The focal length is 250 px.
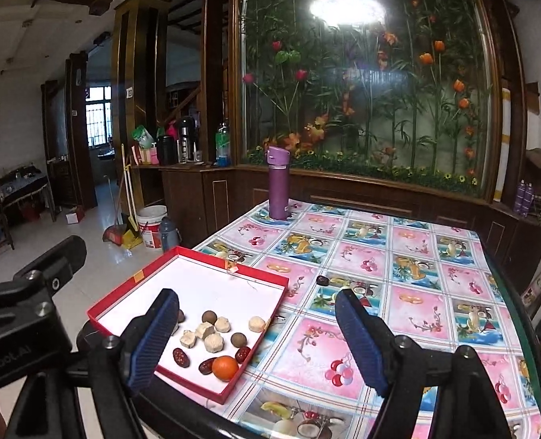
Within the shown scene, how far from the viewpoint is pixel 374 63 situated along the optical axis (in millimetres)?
1182

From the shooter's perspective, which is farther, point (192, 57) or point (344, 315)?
point (192, 57)

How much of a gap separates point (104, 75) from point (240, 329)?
19.090 ft

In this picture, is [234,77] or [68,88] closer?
[234,77]

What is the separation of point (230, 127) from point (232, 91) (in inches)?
10.30

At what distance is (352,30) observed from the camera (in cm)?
114.1

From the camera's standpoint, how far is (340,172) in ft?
4.961

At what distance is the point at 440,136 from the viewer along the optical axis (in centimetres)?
121.1

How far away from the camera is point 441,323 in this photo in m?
0.339

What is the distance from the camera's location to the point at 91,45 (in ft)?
6.620

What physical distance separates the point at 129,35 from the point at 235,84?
130.9cm

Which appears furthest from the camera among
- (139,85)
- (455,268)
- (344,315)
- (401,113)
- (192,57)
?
(192,57)

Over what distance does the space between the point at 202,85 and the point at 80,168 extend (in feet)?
8.509

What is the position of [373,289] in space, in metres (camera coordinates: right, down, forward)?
(0.208, 0.138, 0.448)

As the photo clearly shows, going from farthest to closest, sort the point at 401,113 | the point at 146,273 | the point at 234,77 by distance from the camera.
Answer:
the point at 234,77, the point at 401,113, the point at 146,273

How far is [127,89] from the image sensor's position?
172.7 cm

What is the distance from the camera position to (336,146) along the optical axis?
149.4cm

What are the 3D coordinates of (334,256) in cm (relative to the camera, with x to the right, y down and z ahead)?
(15.4, 8.6, 56.8)

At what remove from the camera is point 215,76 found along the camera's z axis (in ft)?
5.282

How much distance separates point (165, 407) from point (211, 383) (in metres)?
0.069

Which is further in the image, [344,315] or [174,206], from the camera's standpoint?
[174,206]

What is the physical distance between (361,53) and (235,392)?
1.667 metres

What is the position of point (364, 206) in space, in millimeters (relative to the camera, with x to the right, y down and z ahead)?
(584, -84, 1456)
